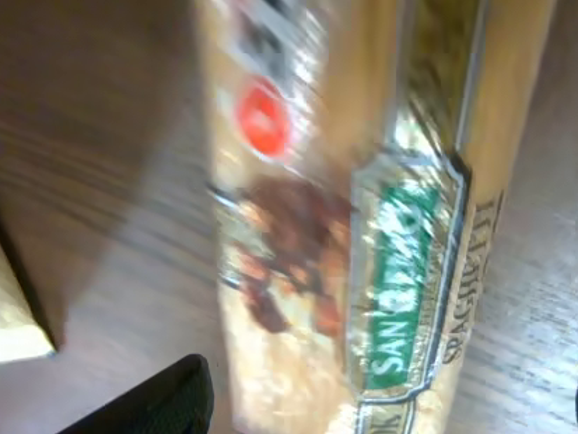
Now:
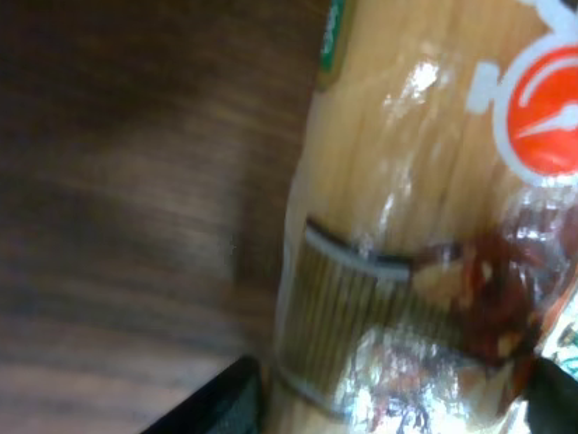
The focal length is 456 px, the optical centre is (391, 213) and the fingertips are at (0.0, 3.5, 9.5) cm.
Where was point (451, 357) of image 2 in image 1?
[273, 267]
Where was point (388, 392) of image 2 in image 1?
[247, 275]
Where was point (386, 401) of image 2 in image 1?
[249, 280]
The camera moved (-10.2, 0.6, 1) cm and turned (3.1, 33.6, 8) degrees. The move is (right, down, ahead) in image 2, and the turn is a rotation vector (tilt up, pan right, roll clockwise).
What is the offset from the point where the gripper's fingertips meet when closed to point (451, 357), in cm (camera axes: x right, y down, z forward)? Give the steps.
In image 1: (273, 267)
Lens distortion: small
Without the rotation = (273, 267) rotated by (-3.1, -33.6, -8) degrees = (-103, 371)
Disparity in x = -103 - 451 = -554 px
Pixels from centre = -103 - 391 = -494 px
Depth = (focal length * move right - pixels from centre * move ahead) / disparity = (456 * (-10.2) - (-494) * 1) / (-554) = (-4651.2 - (-494)) / (-554) = -4157.2 / (-554) = 7.5 cm
Right of the camera = (x - centre x) * depth / focal length = (451 - 391) * 7.5 / 456 = 1.0 cm
Down from the camera = (y - centre y) * depth / focal length = (357 - 213) * 7.5 / 456 = 2.4 cm
Offset = (right, down, depth) - fingertips = (1.0, 2.4, 7.5) - (0.0, 3.5, 9.5) = (1.0, -1.1, -2.0) cm
Between the fingers? no
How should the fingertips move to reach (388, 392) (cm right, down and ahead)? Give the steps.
In image 1: (247, 275)
Lens distortion: small
Without the rotation = (247, 275) rotated by (-3.1, -33.6, -8) degrees = (-157, 395)
Disparity in x = -157 - 388 = -545 px
Pixels from centre = -157 - 391 = -548 px
Depth = (focal length * move right - pixels from centre * move ahead) / disparity = (456 * (-10.2) - (-548) * 1) / (-545) = (-4651.2 - (-548)) / (-545) = -4103.2 / (-545) = 7.5 cm
Right of the camera = (x - centre x) * depth / focal length = (388 - 391) * 7.5 / 456 = 0.0 cm
Down from the camera = (y - centre y) * depth / focal length = (392 - 213) * 7.5 / 456 = 2.9 cm
Offset = (right, down, depth) - fingertips = (0.0, 2.9, 7.5) - (0.0, 3.5, 9.5) = (0.0, -0.6, -2.0) cm
Between the fingers? maybe
